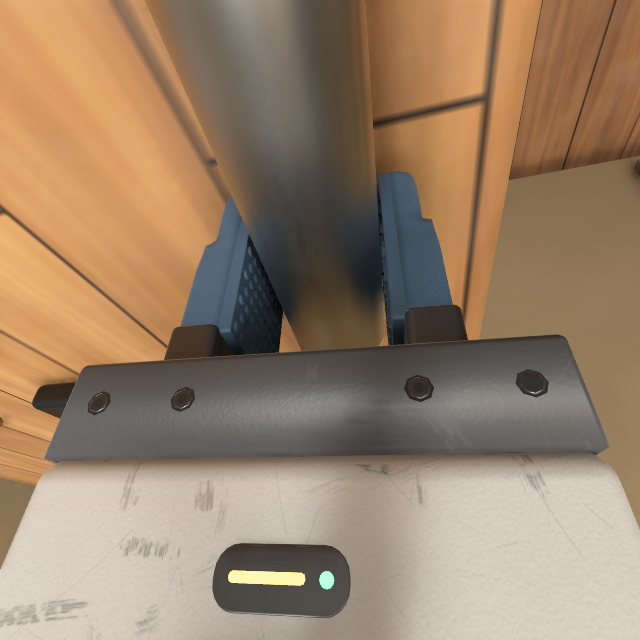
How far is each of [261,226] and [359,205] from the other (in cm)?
2.2

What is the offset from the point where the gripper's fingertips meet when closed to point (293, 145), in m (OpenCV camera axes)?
(-0.007, 0.000, -0.062)

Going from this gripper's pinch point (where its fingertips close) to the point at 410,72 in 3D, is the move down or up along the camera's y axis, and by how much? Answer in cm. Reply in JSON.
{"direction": "up", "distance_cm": 3.7}

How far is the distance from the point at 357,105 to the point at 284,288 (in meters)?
0.050

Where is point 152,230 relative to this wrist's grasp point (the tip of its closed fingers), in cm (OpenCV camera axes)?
(-7.2, -0.6, 2.7)

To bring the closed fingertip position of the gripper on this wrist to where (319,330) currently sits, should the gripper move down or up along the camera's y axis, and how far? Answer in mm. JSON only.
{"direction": "down", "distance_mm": 35}

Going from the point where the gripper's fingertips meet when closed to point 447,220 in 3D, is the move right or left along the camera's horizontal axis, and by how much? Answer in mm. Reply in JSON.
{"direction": "right", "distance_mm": 48}

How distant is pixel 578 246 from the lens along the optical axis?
0.731m

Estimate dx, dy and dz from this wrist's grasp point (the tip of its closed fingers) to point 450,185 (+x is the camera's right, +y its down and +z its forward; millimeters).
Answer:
(45, -17, 5)

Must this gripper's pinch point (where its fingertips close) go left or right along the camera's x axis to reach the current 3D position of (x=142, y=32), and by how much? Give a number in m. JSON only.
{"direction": "left", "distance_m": 0.048}

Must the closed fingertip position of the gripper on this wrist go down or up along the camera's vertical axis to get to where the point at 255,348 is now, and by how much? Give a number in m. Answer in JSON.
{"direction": "down", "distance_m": 0.039}

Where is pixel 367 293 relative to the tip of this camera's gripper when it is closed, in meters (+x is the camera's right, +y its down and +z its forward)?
(0.012, 0.024, -0.019)

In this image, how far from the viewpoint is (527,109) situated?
33.36 inches

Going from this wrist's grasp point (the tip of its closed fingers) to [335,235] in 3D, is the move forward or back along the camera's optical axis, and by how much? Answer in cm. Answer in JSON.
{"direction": "back", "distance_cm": 4.3}

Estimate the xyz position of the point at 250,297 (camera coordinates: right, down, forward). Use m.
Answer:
(-0.019, -0.006, 0.101)

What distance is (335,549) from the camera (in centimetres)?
5.1

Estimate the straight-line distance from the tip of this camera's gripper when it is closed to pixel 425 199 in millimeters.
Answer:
41

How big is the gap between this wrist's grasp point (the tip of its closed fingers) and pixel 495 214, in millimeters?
71

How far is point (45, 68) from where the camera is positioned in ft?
0.342

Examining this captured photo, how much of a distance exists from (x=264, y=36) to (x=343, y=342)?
86mm
